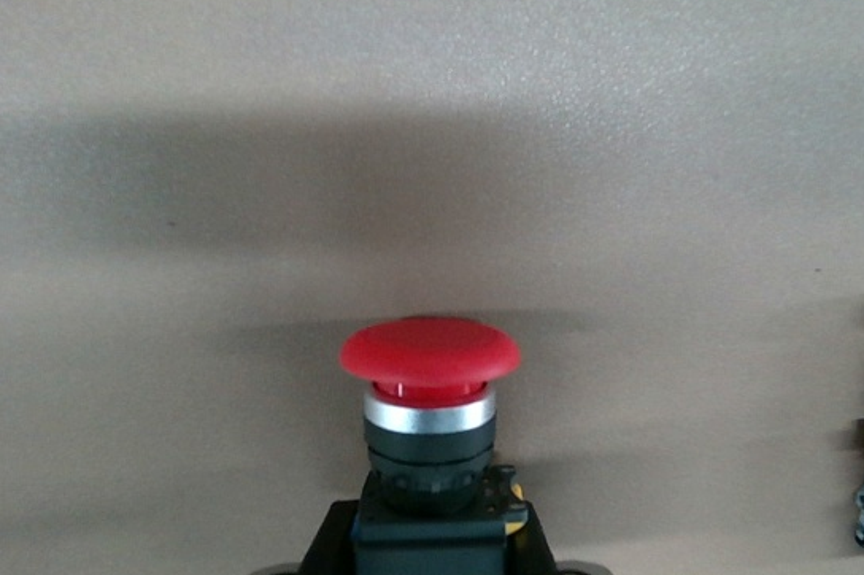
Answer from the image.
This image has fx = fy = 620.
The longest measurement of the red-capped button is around 3.7 cm.
